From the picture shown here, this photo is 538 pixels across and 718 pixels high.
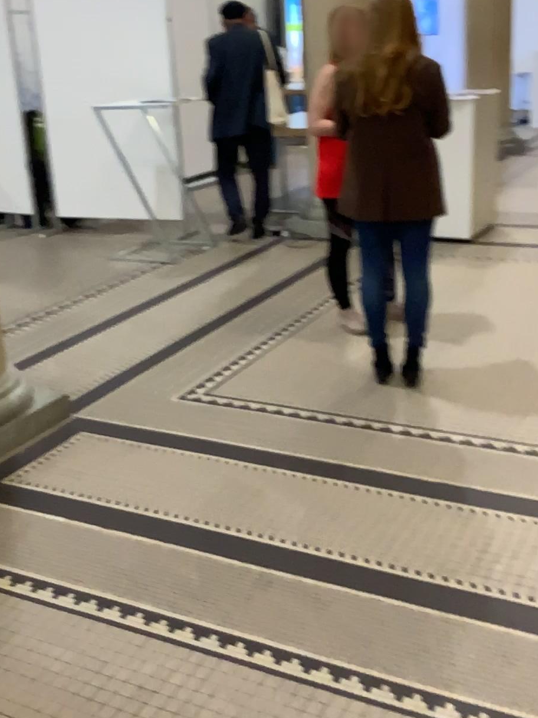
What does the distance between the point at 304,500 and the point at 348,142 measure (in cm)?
155

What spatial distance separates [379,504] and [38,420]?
151cm

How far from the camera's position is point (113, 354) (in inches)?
186

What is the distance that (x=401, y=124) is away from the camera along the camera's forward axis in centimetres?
378

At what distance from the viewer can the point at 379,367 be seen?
430 cm

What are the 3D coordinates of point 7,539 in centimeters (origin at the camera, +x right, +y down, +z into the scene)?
(-84, 58, 308)

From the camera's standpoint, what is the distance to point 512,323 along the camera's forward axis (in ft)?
16.0

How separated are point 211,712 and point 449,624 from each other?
2.26 ft

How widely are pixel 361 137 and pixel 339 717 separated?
7.78ft

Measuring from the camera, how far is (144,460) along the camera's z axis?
361 cm

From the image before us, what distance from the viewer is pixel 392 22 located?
3727 mm

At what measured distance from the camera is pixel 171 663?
97.1 inches

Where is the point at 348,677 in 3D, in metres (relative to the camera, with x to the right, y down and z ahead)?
(0.19, 0.78, 2.39)

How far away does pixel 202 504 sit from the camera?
128 inches

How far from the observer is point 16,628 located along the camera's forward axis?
2636 mm

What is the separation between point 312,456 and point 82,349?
65.8 inches

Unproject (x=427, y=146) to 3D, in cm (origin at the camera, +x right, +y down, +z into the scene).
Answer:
(65, -87, 385)
